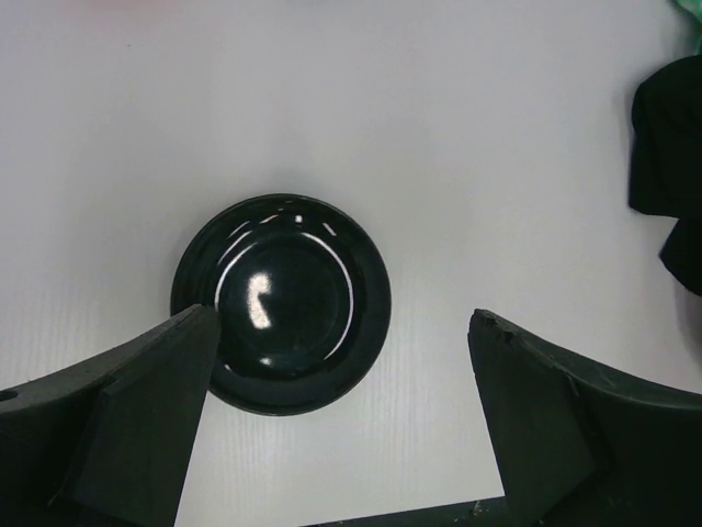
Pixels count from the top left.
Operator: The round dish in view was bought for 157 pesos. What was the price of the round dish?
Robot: The round dish cost 157 pesos.
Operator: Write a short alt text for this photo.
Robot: A gripper's two dark fingers reach over a pale table with a shiny dark plate on it and black fabric at the right edge.
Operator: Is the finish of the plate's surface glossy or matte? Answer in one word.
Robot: Glossy
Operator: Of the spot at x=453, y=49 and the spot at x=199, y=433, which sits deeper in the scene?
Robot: The spot at x=453, y=49.
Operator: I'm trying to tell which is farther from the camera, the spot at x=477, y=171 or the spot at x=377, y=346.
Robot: The spot at x=477, y=171.
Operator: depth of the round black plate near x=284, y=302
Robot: Approximately 297mm.
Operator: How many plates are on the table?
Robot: There is one plate on the table.
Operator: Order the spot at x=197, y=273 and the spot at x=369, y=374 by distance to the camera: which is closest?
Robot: The spot at x=197, y=273.
